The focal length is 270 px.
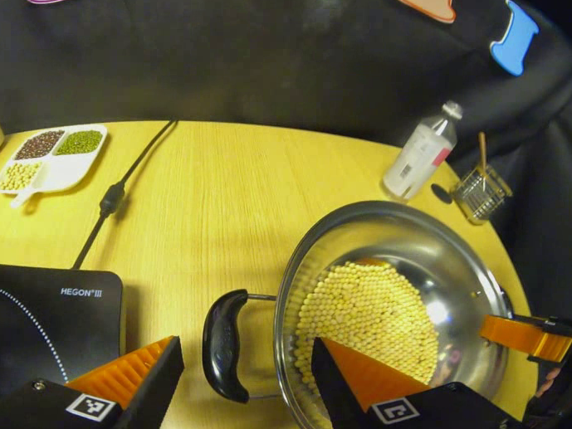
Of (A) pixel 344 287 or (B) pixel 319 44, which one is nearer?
(A) pixel 344 287

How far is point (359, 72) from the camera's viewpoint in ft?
1.144

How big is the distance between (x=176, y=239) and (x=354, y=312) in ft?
0.624

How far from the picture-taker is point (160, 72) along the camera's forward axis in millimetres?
305

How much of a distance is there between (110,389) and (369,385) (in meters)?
0.111

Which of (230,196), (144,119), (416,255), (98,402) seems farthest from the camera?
(144,119)

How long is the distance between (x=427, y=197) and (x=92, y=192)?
0.498m

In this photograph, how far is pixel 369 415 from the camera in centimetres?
6.5

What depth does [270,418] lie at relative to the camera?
15.0cm

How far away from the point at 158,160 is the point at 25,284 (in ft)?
0.791

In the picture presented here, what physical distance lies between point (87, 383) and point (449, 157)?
723 millimetres

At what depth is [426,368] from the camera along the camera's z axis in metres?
0.203

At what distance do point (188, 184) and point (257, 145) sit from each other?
13.7 cm

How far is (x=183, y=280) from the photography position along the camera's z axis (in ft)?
0.708

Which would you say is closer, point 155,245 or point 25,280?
point 25,280

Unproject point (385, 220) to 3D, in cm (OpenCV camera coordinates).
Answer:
(9.3, 0.5, 23.4)

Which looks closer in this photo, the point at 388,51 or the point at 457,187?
the point at 388,51

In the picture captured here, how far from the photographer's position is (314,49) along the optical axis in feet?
1.015

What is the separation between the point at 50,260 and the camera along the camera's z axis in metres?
0.178

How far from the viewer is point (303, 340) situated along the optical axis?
0.654 feet

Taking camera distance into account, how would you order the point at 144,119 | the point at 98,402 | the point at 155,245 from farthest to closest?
the point at 144,119 → the point at 155,245 → the point at 98,402

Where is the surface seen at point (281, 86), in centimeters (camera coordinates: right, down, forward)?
(0.0, -22.2, 36.3)

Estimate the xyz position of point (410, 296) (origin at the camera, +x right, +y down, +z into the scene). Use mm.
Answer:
(138, 96, 252)
